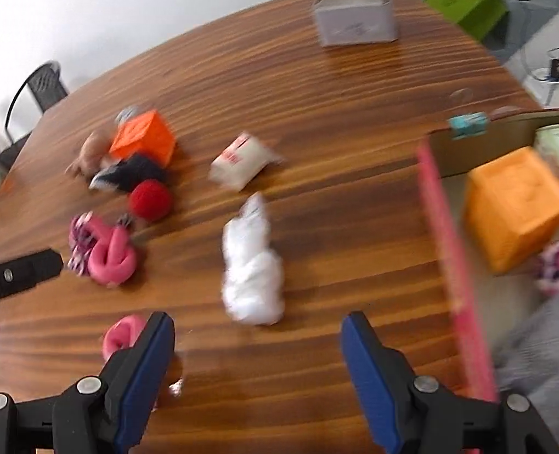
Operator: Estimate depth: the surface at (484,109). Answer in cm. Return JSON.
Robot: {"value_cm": 28.2}
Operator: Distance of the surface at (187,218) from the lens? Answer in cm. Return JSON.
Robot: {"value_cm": 31.9}
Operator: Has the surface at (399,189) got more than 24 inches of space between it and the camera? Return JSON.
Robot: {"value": false}
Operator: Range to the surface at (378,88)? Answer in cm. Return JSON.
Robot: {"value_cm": 34.3}
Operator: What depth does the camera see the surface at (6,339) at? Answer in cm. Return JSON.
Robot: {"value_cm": 31.1}
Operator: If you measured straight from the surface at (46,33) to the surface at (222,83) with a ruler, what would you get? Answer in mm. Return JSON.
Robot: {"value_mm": 2143}
